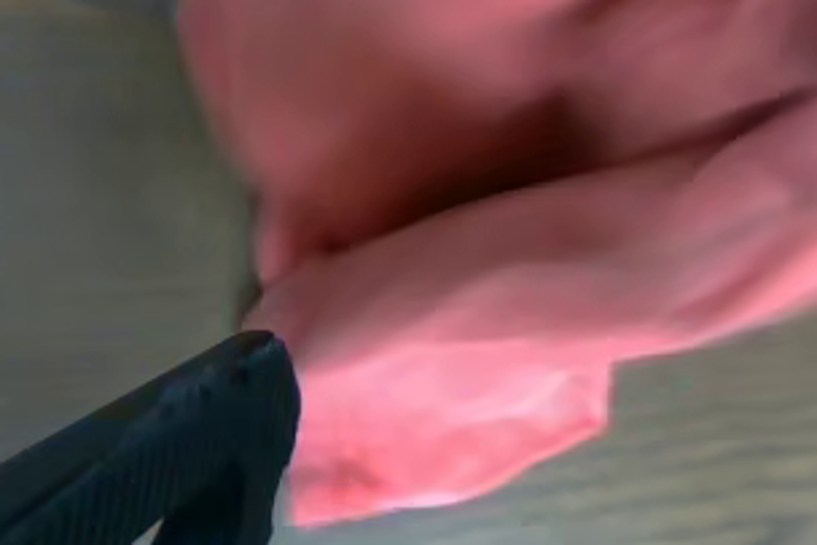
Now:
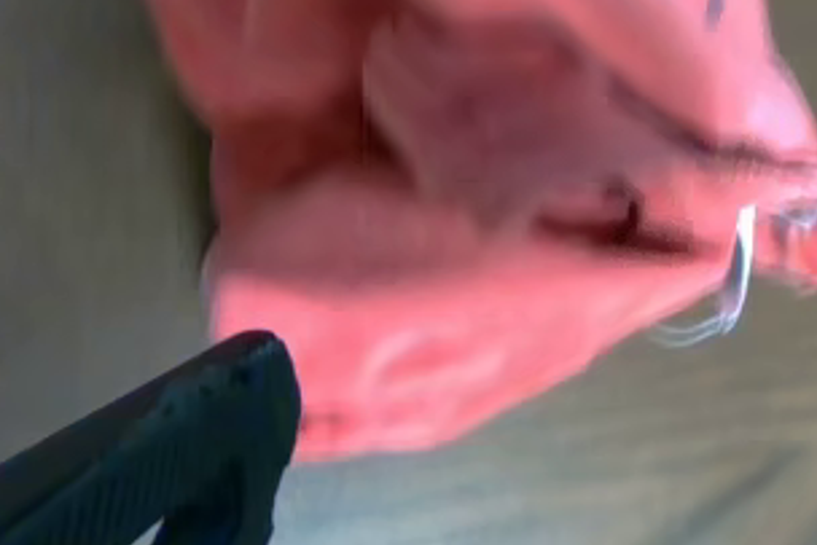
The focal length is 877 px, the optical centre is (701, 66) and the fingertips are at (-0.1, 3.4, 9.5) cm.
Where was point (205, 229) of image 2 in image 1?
[246, 298]
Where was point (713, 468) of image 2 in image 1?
[718, 534]
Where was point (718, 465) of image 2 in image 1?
[723, 531]
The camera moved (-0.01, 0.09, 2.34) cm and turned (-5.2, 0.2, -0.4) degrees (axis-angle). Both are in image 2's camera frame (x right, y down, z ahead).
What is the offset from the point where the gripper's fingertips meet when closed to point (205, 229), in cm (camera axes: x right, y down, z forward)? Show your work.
Match in image 1: (246, 298)
Lens distortion: small
Corrected for the turn = (246, 298) rotated by (5.2, -0.2, 0.4) degrees = (250, 212)
Parallax in x = 250 − 205 = 45 px
Pixels from centre = 250 − 701 = -451 px
Depth = (focal length × move right − pixels from centre × move ahead) / parallax = (877 × (-0.01) − (-451) × 2.34) / 45 = (-8.77 − (-1055.34)) / 45 = 1046.57 / 45 = 23.3 cm
Right of the camera = (x − centre x) × depth / focal length = (205 − 701) × 23.3 / 877 = -13.2 cm
Down from the camera = (y − centre y) × depth / focal length = (229 − 66) × 23.3 / 877 = 4.3 cm
From the fingertips = (right, down, depth) − fingertips = (-13.2, 4.3, 23.3) − (-0.1, 3.4, 9.5) = (-13.1, 0.9, 13.8) cm
If I closed now, would that point be between the fingertips? no
